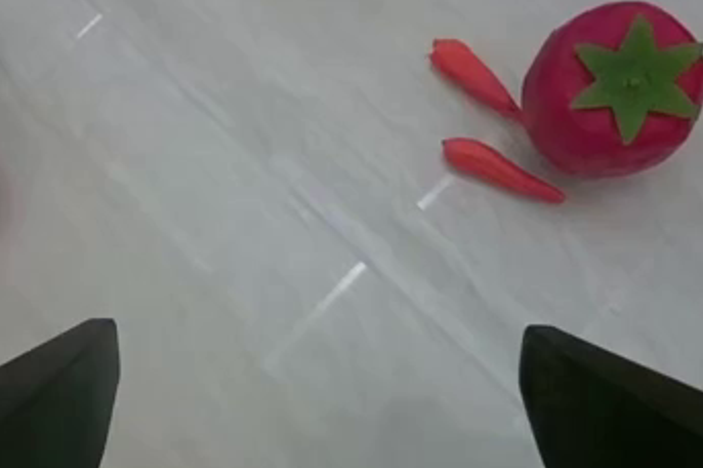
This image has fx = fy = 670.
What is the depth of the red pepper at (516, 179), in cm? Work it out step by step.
Physical size ≈ 5.8 cm
Opposite edges: (443, 143), (562, 202)
Apparent size = sqrt((562 - 443)^2 + (202 - 143)^2) = 133 px
Distance from the camera = focal length * physical size / apparent size = 670 * 5.8 / 133 = 29.2 cm
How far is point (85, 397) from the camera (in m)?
0.090
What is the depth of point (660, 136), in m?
0.242
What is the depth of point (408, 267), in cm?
30.0
